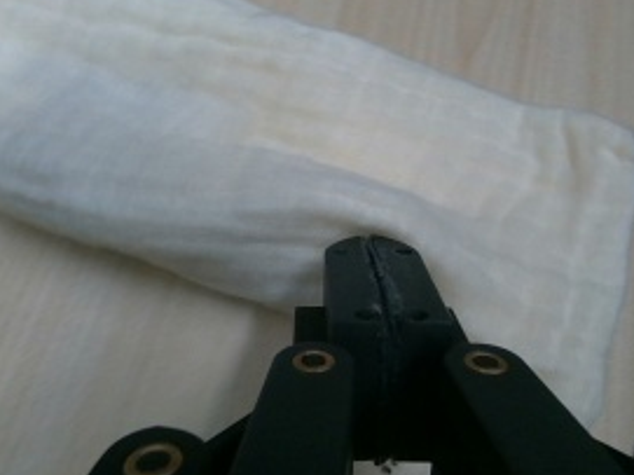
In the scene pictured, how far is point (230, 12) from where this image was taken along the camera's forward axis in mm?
148

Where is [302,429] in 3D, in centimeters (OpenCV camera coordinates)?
(-0.2, 2.2, 5.9)

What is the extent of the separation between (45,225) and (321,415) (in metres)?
0.087

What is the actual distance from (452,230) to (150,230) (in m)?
0.068

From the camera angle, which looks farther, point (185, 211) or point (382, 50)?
point (382, 50)

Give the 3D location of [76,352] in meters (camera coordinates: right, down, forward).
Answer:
(-0.051, 0.024, 0.108)

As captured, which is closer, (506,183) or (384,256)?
(384,256)

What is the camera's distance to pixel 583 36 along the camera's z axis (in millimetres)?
160

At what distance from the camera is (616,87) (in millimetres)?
154

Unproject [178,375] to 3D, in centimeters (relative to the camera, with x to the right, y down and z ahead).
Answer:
(-2.9, 3.0, 10.8)

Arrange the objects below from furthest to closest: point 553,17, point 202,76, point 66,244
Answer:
1. point 553,17
2. point 202,76
3. point 66,244

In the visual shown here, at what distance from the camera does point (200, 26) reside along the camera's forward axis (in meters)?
0.145

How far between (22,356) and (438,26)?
0.142 meters

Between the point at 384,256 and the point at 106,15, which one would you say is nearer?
the point at 384,256

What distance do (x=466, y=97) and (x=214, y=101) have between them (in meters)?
0.071

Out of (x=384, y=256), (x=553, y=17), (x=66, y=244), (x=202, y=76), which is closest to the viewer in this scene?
(x=384, y=256)

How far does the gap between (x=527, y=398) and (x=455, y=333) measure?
0.018 m

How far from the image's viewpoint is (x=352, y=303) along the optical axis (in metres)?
0.083

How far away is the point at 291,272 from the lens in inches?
3.82

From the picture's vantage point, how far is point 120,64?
5.40 inches

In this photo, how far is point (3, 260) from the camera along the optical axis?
0.114 m

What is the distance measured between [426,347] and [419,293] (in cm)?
1.0

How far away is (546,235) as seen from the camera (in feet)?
0.429
